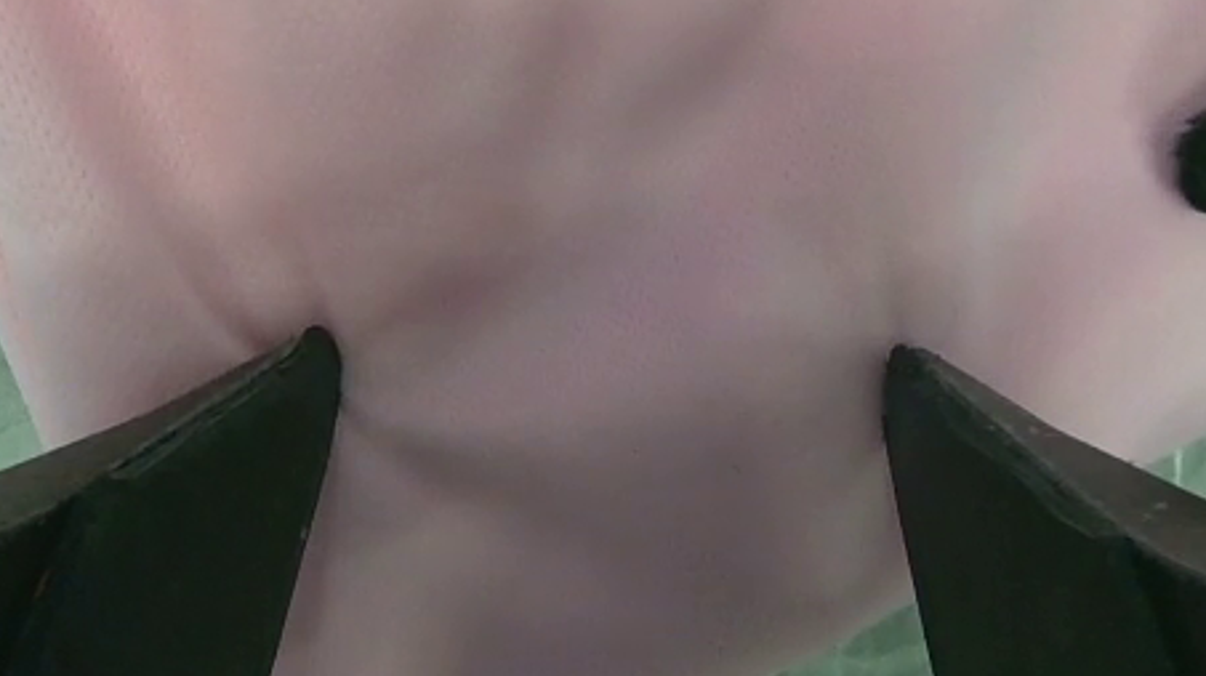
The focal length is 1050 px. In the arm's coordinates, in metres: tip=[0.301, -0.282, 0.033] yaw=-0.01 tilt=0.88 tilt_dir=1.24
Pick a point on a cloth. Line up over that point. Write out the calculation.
Cloth: pixel (632, 9)
Spot straight below the gripper: (600, 360)
Error right in the picture ~ 0.004 m
Error up in the picture ~ 0.051 m
Picture right, in the arm's axes = (cos(yaw), sin(yaw)) = (cos(-0.01), sin(-0.01)) = (1.000, -0.010)
Picture up, in the arm's axes = (-sin(yaw), cos(yaw)) = (0.010, 1.000)
Move = error right * picture right + error up * picture up = 0.004 * (1.000, -0.010) + 0.051 * (0.010, 1.000) = (0.005, 0.051) m
Target = tip + move = (0.301, -0.282) + (0.005, 0.051) = (0.306, -0.231) m
Distance to move = sqrt(0.005**2 + 0.051**2) = 0.051 m
Lined up already (within 0.02 m)? 0.051 >= 0.02, so no
